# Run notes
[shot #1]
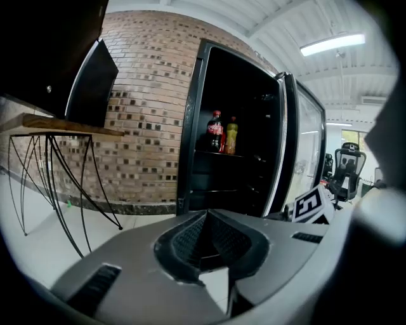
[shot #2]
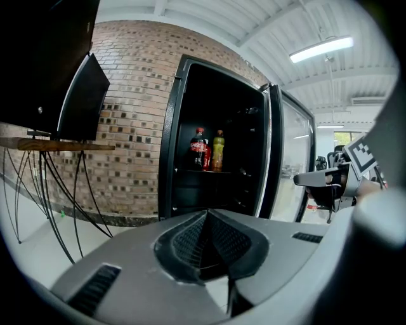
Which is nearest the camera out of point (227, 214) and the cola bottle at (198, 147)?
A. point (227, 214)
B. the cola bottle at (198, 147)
A
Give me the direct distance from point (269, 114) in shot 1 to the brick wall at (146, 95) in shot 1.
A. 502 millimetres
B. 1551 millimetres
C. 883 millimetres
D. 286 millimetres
C
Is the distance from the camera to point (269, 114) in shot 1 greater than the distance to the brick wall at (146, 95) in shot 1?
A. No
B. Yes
A
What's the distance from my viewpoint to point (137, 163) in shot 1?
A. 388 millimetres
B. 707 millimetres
B
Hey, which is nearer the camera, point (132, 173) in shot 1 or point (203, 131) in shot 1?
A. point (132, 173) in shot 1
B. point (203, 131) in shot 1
B
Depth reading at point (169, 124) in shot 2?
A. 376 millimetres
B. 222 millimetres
B
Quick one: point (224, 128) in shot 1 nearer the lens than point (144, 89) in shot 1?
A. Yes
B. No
A
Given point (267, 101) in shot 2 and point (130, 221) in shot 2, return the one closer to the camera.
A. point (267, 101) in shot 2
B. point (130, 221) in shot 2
A
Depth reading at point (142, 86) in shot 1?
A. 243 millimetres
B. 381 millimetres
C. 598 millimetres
C
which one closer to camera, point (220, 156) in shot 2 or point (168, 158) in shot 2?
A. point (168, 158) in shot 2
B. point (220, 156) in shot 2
A
